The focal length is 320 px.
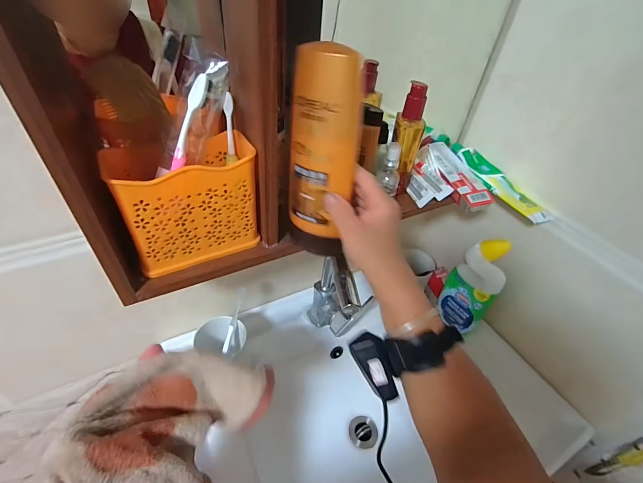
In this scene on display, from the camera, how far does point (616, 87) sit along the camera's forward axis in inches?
15.56

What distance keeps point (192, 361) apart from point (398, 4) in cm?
73.6

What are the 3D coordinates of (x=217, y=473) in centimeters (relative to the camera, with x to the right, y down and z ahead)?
(-14.5, 32.3, 45.2)

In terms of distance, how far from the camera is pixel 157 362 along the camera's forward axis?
10.81 inches

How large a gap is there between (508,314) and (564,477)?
0.458 meters

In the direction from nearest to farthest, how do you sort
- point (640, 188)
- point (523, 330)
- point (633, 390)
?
point (640, 188) < point (633, 390) < point (523, 330)

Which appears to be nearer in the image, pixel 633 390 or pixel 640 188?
pixel 640 188

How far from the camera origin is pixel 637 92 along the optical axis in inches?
14.94

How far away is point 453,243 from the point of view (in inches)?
26.53

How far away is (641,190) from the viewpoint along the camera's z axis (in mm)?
386

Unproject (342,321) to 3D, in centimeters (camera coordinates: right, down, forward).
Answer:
(3.8, 14.5, 58.7)

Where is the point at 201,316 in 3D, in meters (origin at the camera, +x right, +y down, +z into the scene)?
(-0.218, 0.136, 0.588)

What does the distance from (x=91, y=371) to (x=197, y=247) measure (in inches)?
14.62

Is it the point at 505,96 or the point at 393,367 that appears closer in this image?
the point at 393,367

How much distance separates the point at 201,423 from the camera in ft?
0.936

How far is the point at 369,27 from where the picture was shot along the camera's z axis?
0.726 meters

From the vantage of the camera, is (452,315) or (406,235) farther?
(406,235)

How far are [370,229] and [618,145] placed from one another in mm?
347

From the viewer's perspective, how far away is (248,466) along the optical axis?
46.5cm

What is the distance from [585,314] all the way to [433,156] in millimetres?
344

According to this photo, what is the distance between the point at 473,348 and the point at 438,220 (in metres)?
0.281

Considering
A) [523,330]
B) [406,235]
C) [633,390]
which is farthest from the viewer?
[406,235]

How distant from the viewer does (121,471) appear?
227 mm
